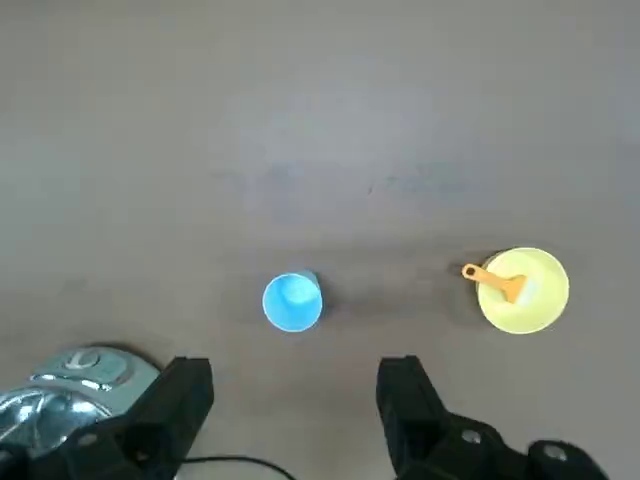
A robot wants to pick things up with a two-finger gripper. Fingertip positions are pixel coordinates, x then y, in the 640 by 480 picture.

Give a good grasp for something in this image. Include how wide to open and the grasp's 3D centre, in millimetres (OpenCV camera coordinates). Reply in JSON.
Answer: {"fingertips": [[482, 320], [516, 267]], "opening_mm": 89, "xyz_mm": [252, 72, 551]}

